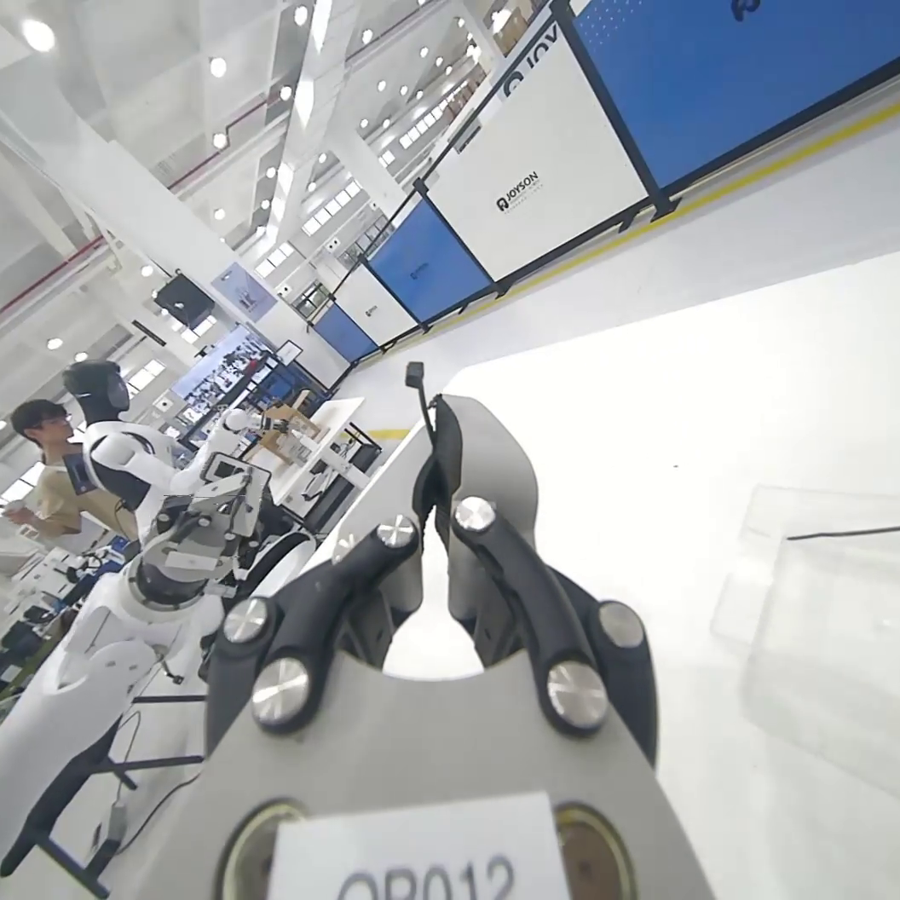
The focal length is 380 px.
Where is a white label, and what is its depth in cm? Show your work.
Pixel: (494, 848)
Opposite edges: (275, 846), (557, 846)
Size in pixels = 557 − 275 = 282 px
Actual size ≈ 3.2 cm
Depth = focal length × actual size / size in pixels = 380 × 3.2 / 282 = 4.3 cm
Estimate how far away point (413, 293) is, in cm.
386.5
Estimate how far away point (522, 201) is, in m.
2.591
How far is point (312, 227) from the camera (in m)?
5.714
